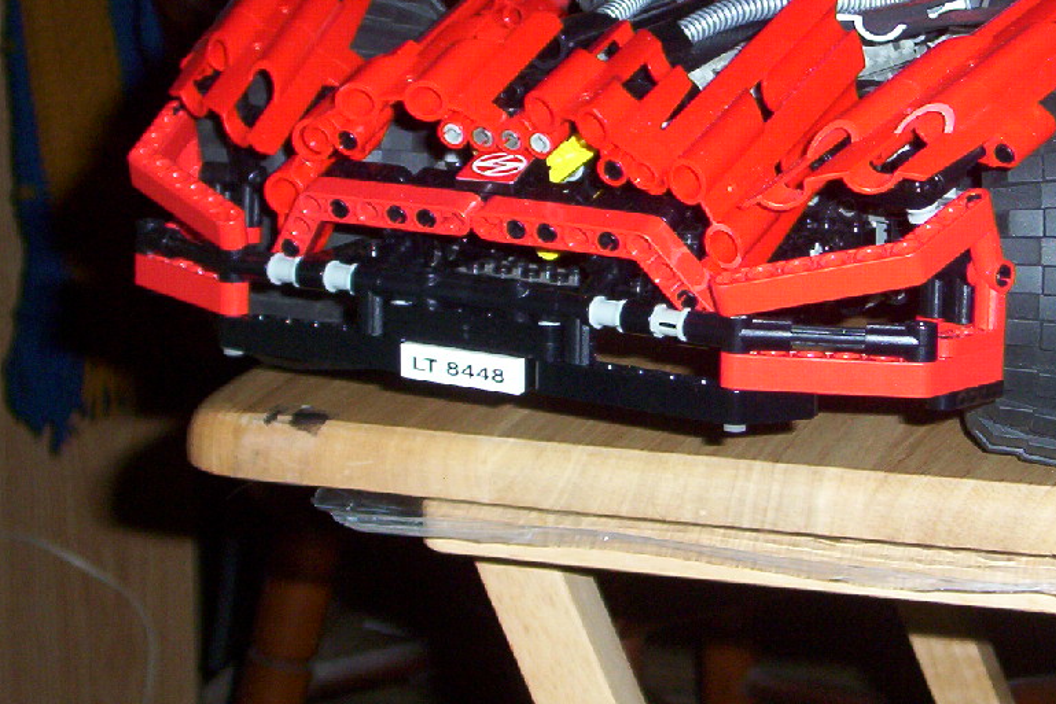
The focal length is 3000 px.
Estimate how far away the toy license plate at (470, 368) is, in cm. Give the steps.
Edge pixels: (400, 358), (525, 377)
Physical size ≈ 2.9 cm
Size in the image = √((525 − 400)² + (377 − 358)²) = 126 px
Distance from the camera = focal length × physical size / size in the image = 3000 × 2.9 / 126 = 69.0 cm
